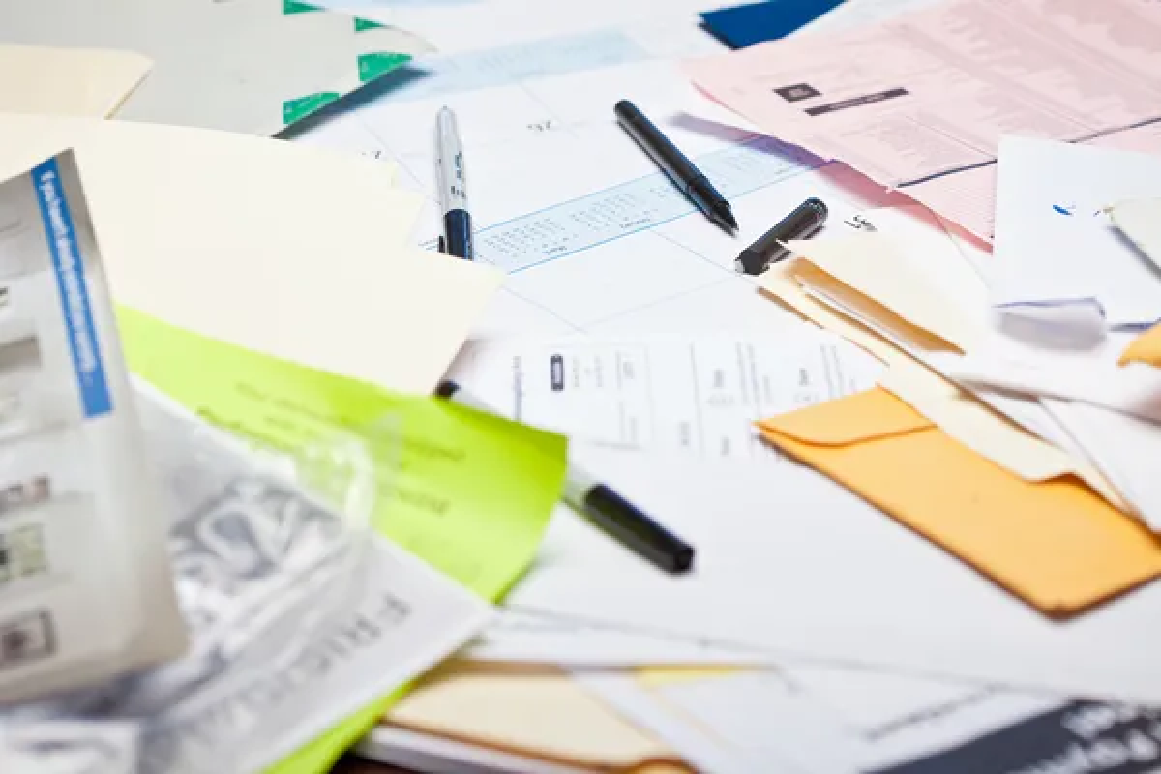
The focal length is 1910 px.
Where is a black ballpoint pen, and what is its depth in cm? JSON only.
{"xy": [606, 507], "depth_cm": 72.0}
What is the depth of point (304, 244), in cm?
83.7
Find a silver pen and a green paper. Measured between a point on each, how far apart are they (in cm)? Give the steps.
Silver pen: pixel (453, 186), depth: about 92.3 cm
Green paper: pixel (420, 506), depth: about 70.6 cm
Difference across the image: about 14.1 cm
Depth difference = 92.3 - 70.6 = 21.7 cm
Total distance = sqrt(difference across the image^2 + depth difference^2) = sqrt(14.1^2 + 21.7^2) = 25.9 cm
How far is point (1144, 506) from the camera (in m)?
0.727
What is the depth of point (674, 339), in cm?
82.5
